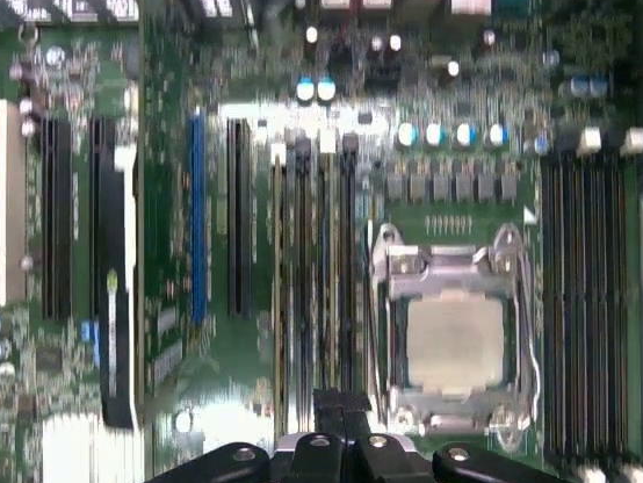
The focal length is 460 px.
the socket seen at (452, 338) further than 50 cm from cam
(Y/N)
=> N
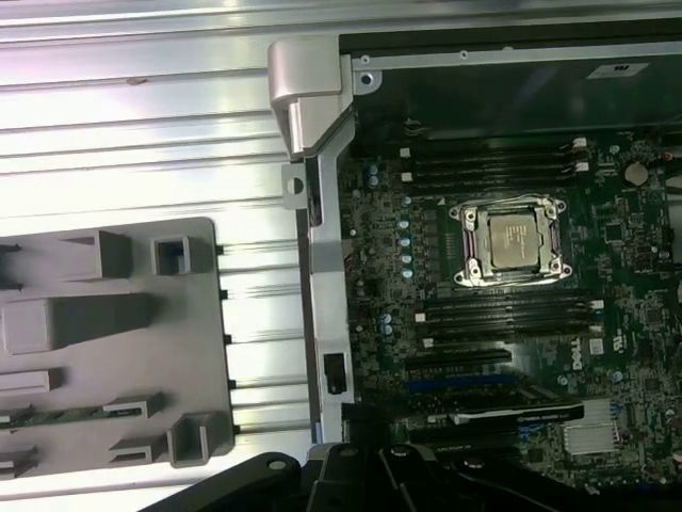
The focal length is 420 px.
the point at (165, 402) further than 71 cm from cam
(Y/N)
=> N
